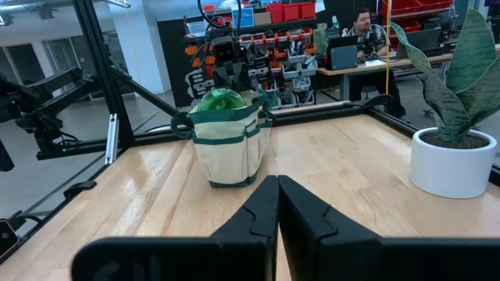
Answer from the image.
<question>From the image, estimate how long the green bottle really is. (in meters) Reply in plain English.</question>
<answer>That's around 0.072 m.</answer>
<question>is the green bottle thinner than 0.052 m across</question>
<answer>yes</answer>
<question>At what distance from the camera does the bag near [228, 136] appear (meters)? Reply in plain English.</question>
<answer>About 0.417 m.</answer>
